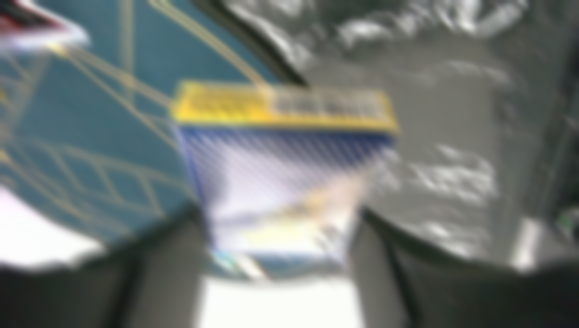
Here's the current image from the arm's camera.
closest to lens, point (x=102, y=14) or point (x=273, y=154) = Point (x=273, y=154)
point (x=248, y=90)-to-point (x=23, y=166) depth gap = 33 centimeters
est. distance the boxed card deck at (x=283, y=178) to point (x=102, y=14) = 20 centimeters
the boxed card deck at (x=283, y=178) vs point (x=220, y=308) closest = The boxed card deck at (x=283, y=178)
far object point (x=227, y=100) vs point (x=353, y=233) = Point (x=353, y=233)
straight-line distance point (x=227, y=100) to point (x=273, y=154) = 2 centimeters
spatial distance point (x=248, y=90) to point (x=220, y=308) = 61 centimeters
